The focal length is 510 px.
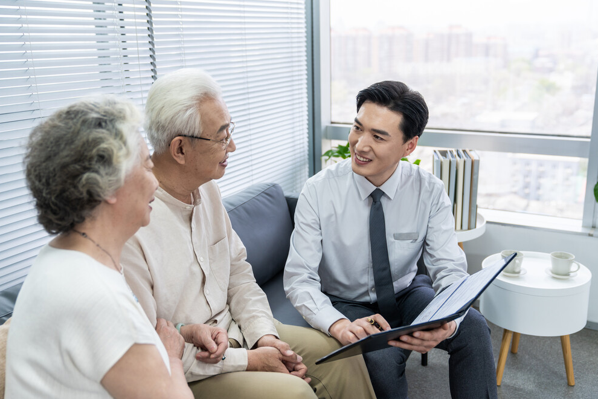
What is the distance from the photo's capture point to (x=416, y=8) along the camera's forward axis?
10.2 ft

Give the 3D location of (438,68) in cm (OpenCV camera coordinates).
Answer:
(85, -80, 313)

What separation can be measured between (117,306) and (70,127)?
1.16 ft

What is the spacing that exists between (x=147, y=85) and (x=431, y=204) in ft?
4.22

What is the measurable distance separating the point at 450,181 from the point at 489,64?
822 mm

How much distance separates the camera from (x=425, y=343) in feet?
5.15

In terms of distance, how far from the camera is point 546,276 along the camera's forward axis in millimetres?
2253

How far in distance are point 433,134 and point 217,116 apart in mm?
1959

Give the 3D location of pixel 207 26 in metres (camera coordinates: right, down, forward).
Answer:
(-0.45, -0.85, 2.53)

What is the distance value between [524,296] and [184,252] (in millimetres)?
1454

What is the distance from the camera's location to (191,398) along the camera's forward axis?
43.0 inches

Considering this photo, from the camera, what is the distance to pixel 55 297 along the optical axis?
0.91 meters

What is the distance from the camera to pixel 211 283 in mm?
1627

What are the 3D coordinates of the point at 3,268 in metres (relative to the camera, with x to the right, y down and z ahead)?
(-0.99, 0.23, 1.73)

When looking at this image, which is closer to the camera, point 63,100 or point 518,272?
point 63,100

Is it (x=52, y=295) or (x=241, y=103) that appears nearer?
(x=52, y=295)

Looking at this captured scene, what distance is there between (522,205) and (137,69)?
229cm

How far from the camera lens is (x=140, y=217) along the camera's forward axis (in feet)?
3.50

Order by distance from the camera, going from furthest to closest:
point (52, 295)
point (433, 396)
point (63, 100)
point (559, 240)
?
point (559, 240) → point (433, 396) → point (63, 100) → point (52, 295)

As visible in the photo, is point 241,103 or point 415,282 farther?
point 241,103

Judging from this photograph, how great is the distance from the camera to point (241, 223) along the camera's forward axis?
2.26m

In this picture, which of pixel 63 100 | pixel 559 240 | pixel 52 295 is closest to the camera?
pixel 52 295

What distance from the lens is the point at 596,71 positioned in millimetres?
2704
